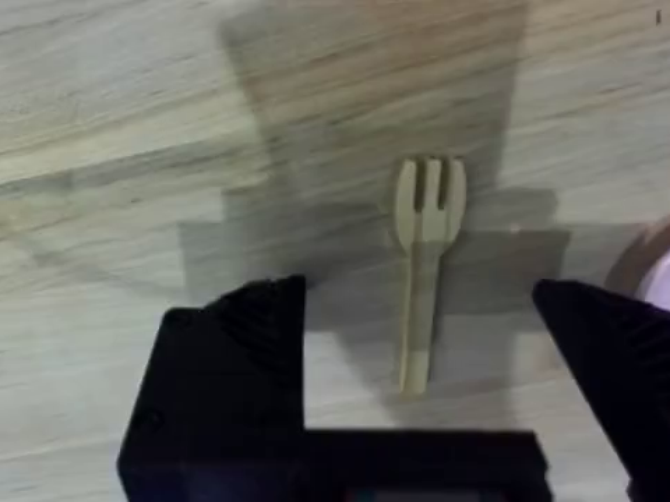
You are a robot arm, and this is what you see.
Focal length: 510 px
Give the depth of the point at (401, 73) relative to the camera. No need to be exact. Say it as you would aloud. Seventeen centimetres.
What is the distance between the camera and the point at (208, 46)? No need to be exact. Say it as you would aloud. Sixteen centimetres.
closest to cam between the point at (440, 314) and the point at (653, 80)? The point at (653, 80).
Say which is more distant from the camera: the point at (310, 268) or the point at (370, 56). The point at (310, 268).
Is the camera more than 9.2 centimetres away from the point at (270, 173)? Yes.
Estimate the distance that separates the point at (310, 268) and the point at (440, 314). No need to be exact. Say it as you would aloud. Six centimetres.
